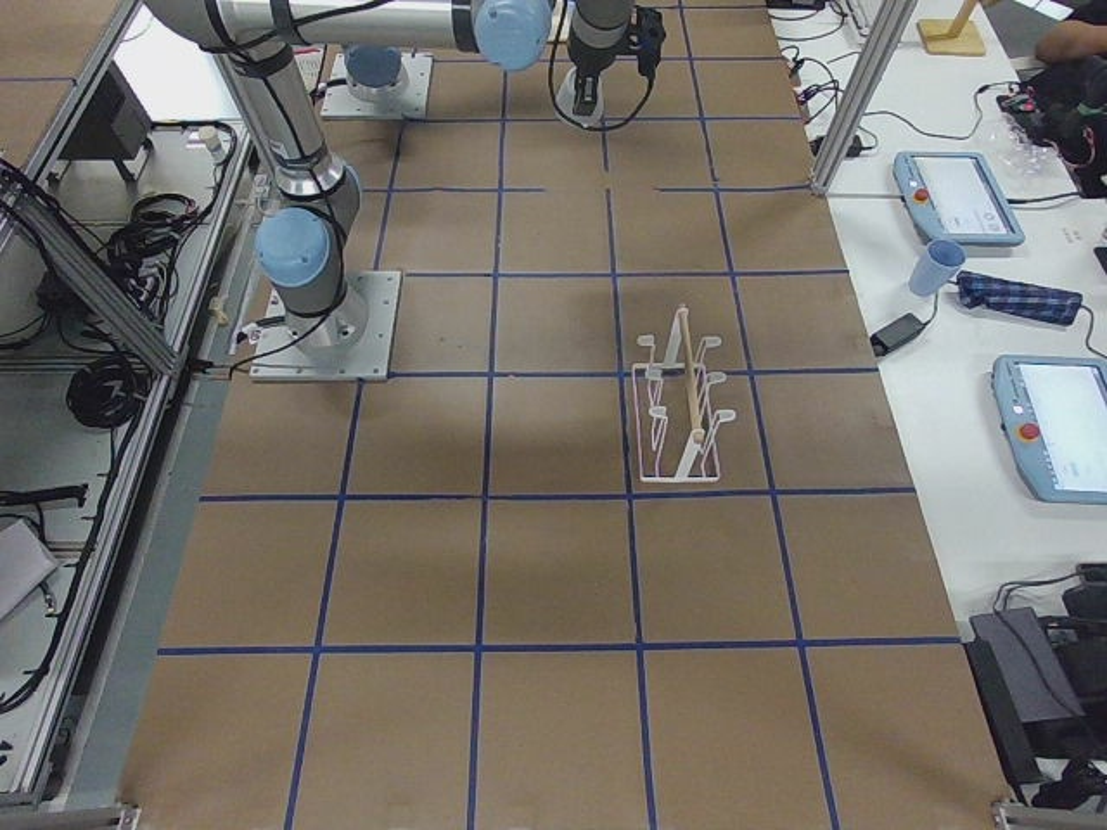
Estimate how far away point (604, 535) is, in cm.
103.0
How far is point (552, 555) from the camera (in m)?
1.012
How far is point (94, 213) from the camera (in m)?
2.306
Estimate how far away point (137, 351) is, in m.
1.900
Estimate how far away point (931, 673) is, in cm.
92.0
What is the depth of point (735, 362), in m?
1.190
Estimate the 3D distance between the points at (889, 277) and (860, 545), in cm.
67.0
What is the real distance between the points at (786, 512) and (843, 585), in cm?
13.5
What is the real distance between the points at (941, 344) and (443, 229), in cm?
105.8
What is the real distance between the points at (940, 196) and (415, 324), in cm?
122.1
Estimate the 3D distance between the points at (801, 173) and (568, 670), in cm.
116.7
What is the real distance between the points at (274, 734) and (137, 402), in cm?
137.9
